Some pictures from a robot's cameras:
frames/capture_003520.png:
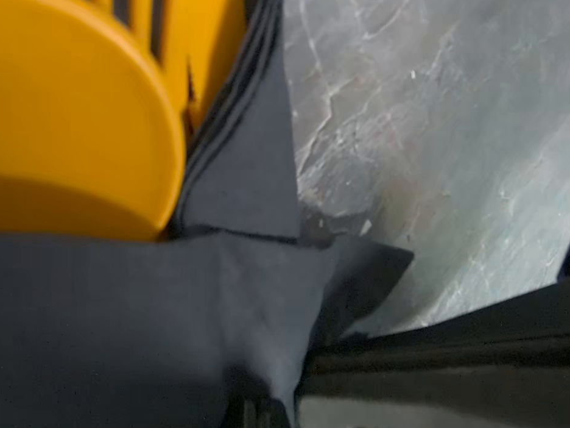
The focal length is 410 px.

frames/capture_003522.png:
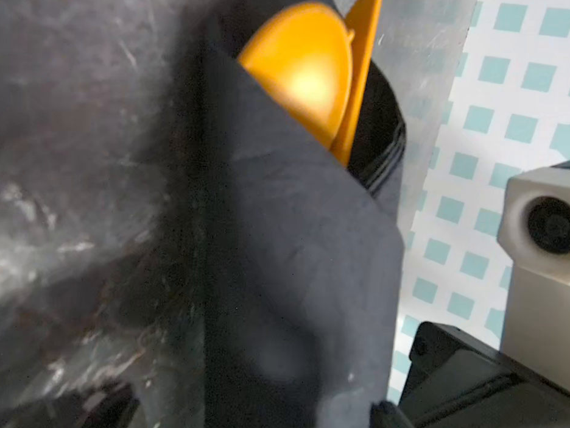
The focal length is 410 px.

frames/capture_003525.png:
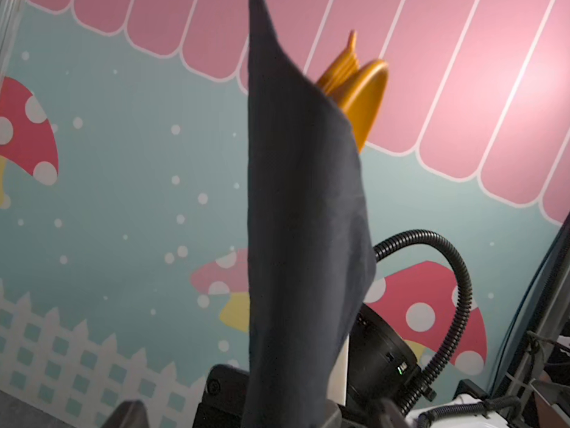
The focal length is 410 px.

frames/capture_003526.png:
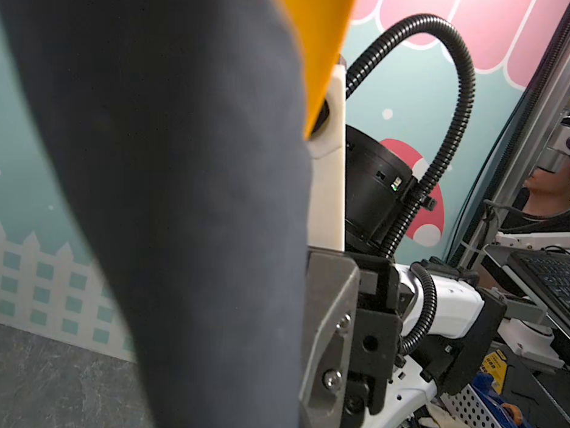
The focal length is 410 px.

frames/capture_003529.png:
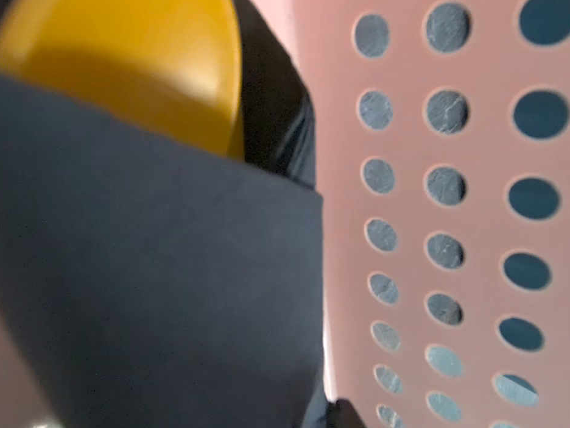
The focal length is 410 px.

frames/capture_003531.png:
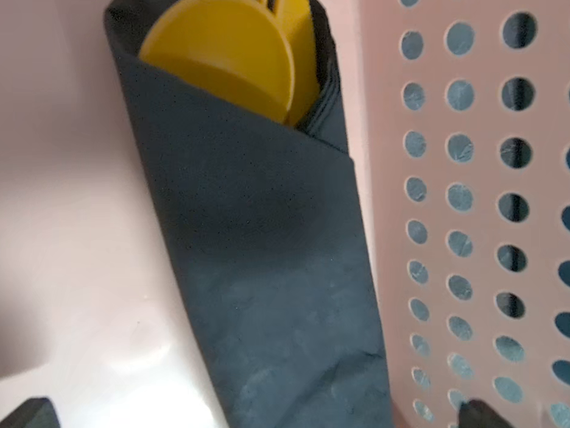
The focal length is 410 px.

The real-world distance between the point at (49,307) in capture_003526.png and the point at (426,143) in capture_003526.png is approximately 72 cm.
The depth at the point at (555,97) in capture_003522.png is 52 cm.
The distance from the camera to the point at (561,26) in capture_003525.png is 65 cm.
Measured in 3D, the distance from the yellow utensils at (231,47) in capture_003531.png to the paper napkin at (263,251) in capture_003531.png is 5 cm.
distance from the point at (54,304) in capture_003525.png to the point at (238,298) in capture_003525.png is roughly 35 cm
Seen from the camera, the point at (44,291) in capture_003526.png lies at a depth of 73 cm.
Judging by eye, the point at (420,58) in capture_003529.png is 8 cm from the camera.
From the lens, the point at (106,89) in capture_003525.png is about 68 cm away.
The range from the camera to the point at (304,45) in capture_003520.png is 8 cm.
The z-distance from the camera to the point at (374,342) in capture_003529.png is 12 cm.
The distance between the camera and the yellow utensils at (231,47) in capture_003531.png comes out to 9 cm.
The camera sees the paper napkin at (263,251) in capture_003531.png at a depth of 11 cm.
